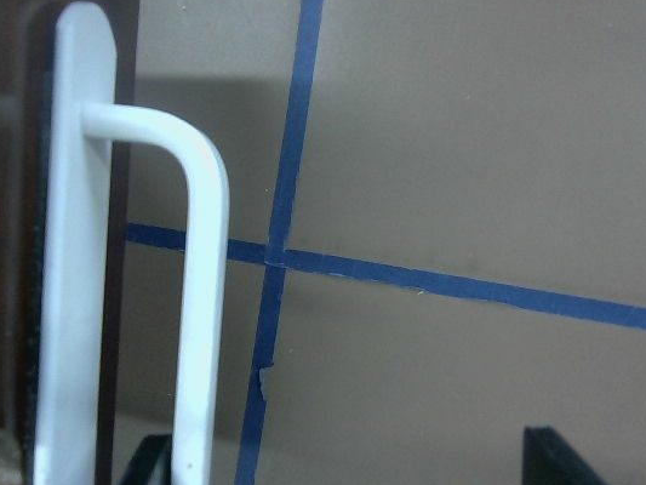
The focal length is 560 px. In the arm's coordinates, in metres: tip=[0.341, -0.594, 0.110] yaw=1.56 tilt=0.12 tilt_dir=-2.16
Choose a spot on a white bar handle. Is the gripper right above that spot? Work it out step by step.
White bar handle: at (86, 118)
Spot straight below the gripper: (354, 352)
Error right in the picture ≈ -0.056 m
Error up in the picture ≈ 0.088 m
Picture right, in the arm's axes = (cos(yaw), sin(yaw)) = (cos(1.56), sin(1.56)) = (0.011, 1.000)
Picture up, in the arm's axes = (-sin(yaw), cos(yaw)) = (-1.000, 0.011)
Move = error right × picture right + error up × picture up = -0.056 × (0.011, 1.000) + 0.088 × (-1.000, 0.011) = (-0.089, -0.055) m
Target = tip + move = (0.341, -0.594) + (-0.089, -0.055) = (0.252, -0.649) m
Distance to move = √((-0.089)² + (-0.055)²) = 0.105 m
Lined up (within 0.02 m)? 0.105 ≥ 0.02, so no
